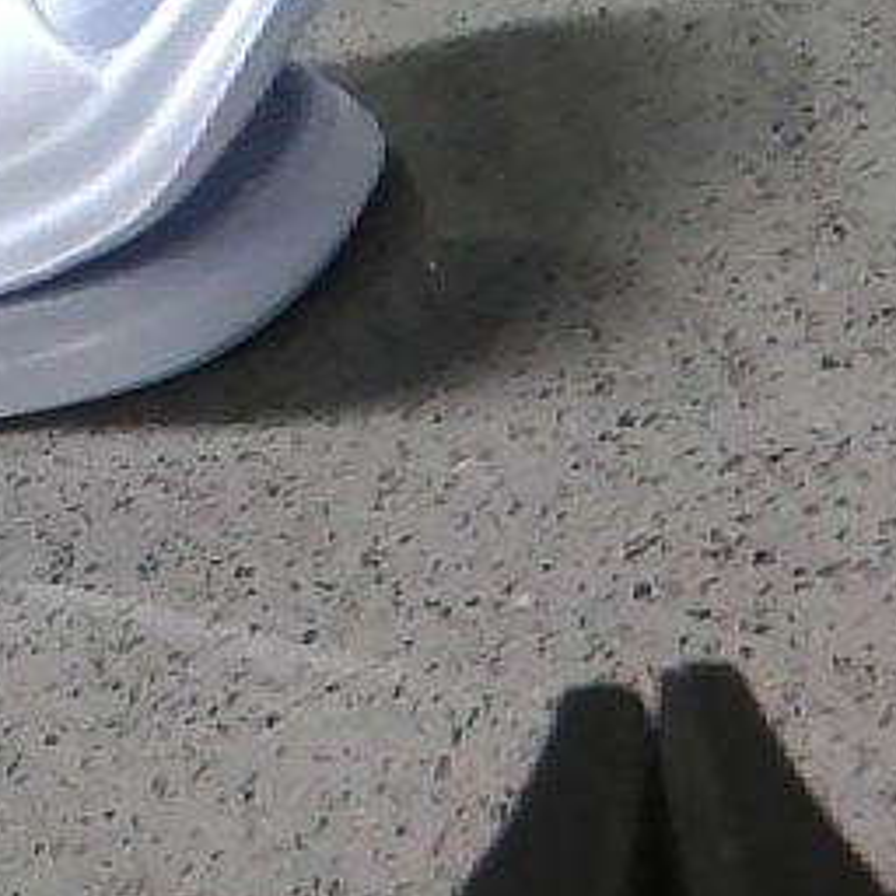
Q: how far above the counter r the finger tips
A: approx. 2.8 inches
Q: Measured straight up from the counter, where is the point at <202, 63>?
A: approx. 3.0 inches
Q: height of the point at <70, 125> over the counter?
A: approx. 2.8 inches
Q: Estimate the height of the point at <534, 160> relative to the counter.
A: approx. 0.0 inches
